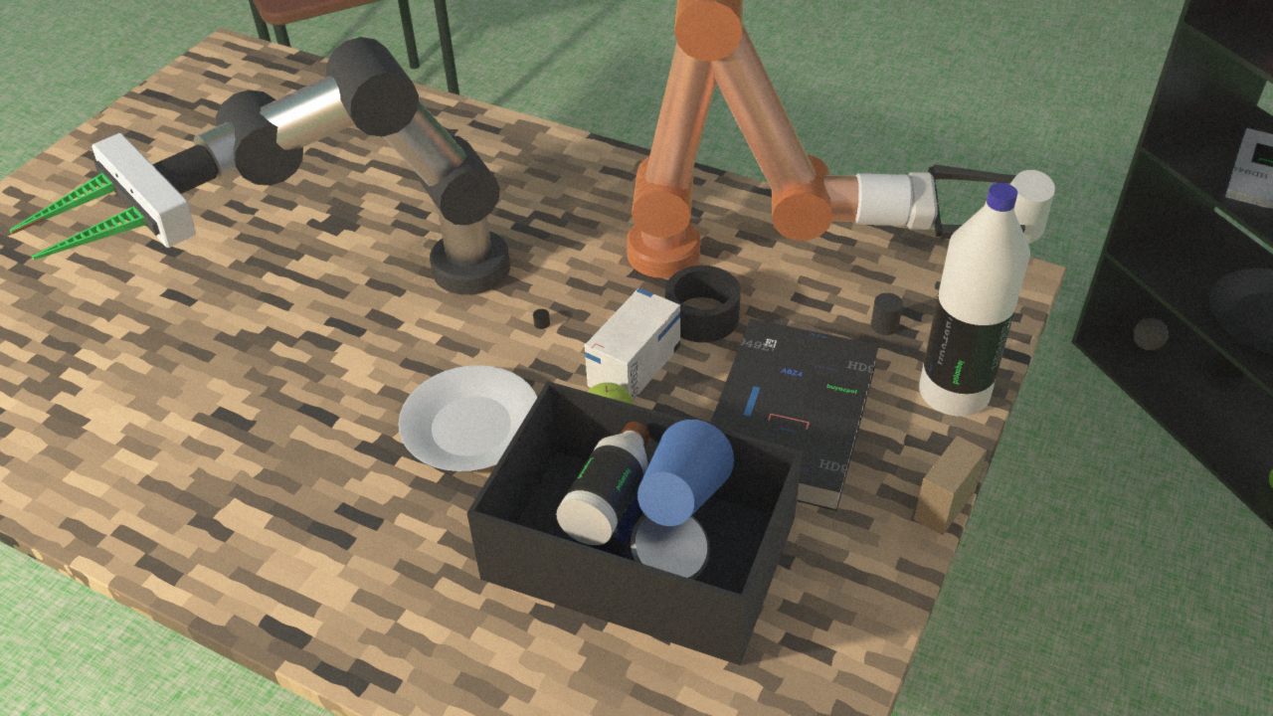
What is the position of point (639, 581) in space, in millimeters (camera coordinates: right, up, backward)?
(3, -223, -1185)

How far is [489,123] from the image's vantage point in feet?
6.307

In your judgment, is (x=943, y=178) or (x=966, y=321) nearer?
(x=966, y=321)

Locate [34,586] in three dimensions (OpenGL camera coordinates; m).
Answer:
(-1.093, -0.414, -2.152)

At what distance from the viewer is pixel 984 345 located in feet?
4.495

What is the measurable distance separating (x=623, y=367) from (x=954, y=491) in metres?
0.414

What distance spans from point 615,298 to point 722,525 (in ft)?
1.334

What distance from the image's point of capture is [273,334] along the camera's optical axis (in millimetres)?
1588

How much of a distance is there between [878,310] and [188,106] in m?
1.204

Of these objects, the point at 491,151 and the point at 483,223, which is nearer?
the point at 483,223

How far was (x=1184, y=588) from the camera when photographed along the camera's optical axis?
2.091m

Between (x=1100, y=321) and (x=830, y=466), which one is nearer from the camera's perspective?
(x=830, y=466)

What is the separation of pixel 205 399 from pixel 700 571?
69.5 cm

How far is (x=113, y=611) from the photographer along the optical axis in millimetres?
2111

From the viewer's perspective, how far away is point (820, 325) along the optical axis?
1.575m

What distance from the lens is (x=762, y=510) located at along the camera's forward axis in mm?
1356

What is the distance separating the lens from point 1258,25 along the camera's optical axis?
196.2cm
